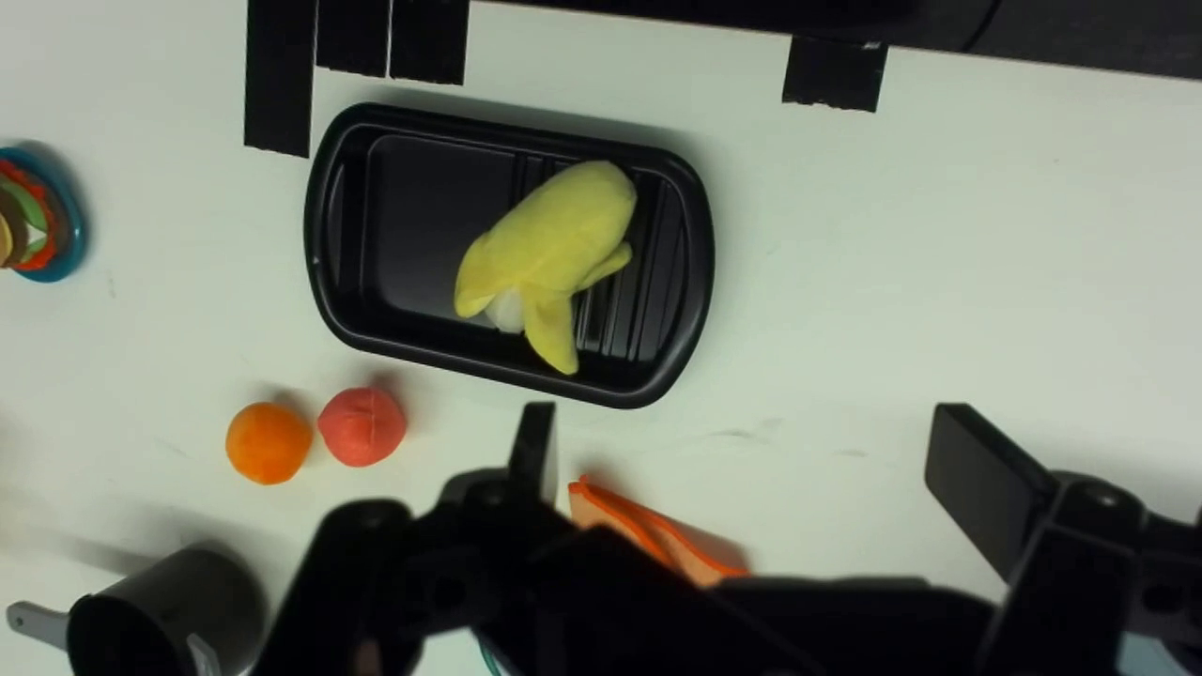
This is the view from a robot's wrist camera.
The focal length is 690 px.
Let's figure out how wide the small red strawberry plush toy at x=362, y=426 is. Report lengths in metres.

Somewhere near 0.053m.

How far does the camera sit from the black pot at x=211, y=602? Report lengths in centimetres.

Depth: 50.6cm.

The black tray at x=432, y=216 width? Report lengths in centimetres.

It's about 15.2cm across.

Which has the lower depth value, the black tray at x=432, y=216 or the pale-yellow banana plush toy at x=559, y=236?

That's the pale-yellow banana plush toy.

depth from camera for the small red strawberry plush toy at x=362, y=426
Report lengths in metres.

Approximately 0.438m.

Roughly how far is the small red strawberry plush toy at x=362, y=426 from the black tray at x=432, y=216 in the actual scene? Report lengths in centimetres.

About 14.1cm apart.

